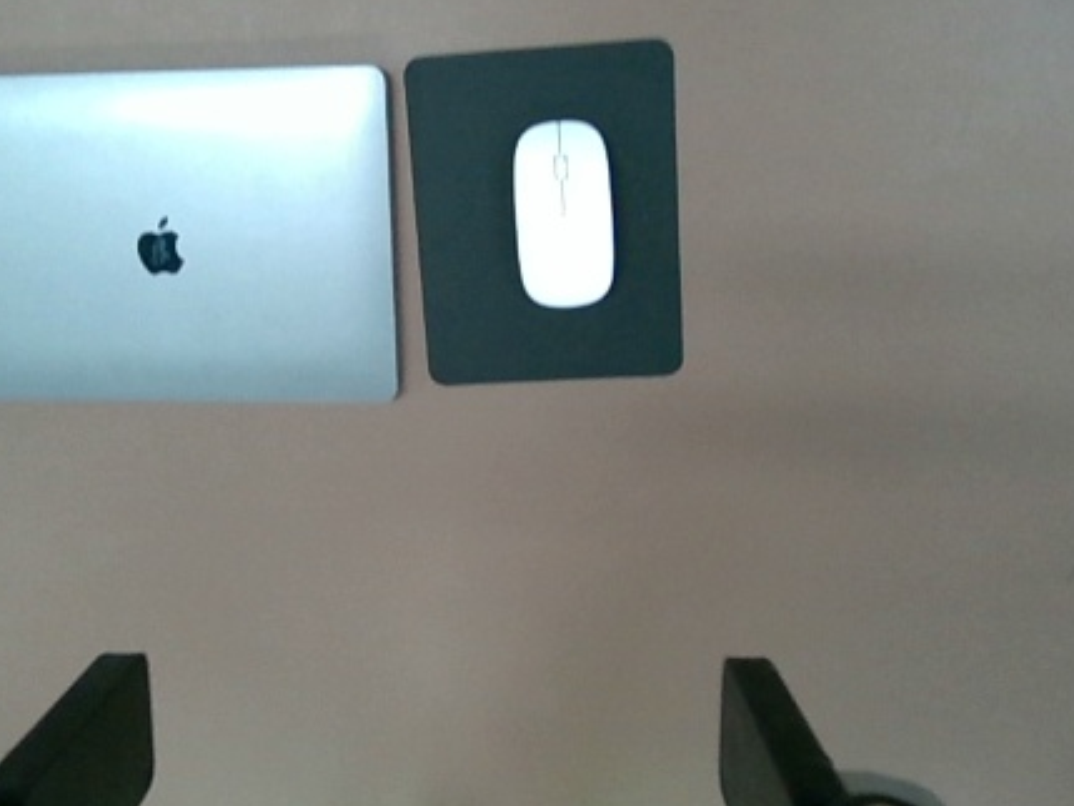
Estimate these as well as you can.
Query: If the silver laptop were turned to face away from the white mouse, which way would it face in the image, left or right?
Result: left
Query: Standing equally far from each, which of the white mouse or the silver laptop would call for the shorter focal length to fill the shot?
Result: the silver laptop
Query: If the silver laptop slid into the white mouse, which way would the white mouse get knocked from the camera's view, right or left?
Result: right
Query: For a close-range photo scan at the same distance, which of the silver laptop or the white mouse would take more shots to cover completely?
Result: the silver laptop
